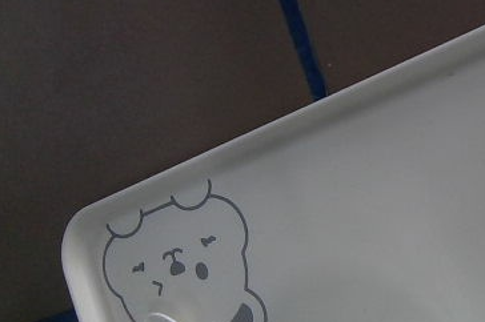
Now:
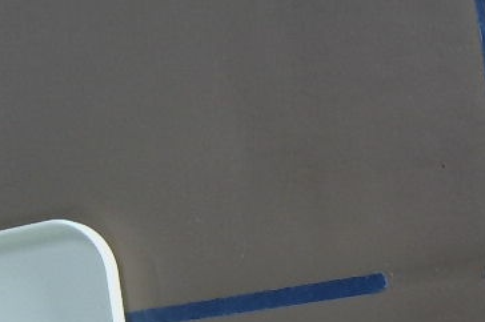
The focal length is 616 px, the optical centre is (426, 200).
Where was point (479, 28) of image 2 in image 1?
out of view
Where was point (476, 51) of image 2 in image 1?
out of view
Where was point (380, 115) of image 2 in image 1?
out of view
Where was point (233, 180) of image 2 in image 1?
out of view
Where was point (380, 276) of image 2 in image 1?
out of view
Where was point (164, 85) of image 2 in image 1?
out of view
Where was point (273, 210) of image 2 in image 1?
out of view
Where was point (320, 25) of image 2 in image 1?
out of view
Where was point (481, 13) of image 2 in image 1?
out of view
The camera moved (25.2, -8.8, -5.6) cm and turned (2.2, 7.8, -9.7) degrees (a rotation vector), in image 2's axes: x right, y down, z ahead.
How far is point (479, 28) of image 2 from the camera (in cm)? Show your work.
Match in image 1: out of view, so can't triangulate
Depth by eye ≈ 30.7 cm
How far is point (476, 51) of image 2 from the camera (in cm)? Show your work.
Match in image 1: out of view, so can't triangulate
Depth by eye ≈ 30.7 cm
